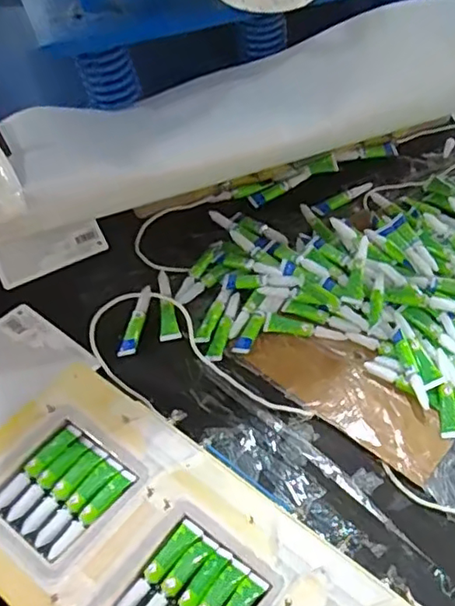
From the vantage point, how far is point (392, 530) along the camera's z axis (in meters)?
0.437

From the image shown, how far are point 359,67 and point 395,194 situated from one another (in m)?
0.189

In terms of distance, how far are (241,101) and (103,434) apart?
31.0 cm

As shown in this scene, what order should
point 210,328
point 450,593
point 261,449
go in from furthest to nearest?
1. point 210,328
2. point 261,449
3. point 450,593

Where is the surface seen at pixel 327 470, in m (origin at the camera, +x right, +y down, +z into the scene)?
(0.088, 0.147, 0.478)

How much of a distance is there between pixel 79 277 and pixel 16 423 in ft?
0.639

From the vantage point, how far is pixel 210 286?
602mm

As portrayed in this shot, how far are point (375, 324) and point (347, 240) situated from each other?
0.354 ft

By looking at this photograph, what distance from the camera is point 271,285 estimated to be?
1.887ft

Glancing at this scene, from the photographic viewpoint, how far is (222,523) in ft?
1.396

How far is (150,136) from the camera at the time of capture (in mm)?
504

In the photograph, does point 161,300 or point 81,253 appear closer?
point 161,300

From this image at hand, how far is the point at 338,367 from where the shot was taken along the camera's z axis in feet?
1.730

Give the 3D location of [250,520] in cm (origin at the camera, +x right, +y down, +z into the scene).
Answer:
(1.8, 16.7, 42.2)

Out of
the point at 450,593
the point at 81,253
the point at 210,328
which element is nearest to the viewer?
the point at 450,593

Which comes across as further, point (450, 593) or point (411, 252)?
point (411, 252)

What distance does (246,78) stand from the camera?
20.59 inches

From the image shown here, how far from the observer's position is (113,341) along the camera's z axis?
57.1 centimetres

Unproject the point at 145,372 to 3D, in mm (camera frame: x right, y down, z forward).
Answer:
(-77, 68, 557)

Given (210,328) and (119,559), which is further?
(210,328)

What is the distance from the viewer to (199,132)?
50.8 centimetres

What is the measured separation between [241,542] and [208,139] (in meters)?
0.335

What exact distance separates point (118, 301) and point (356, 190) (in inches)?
11.90
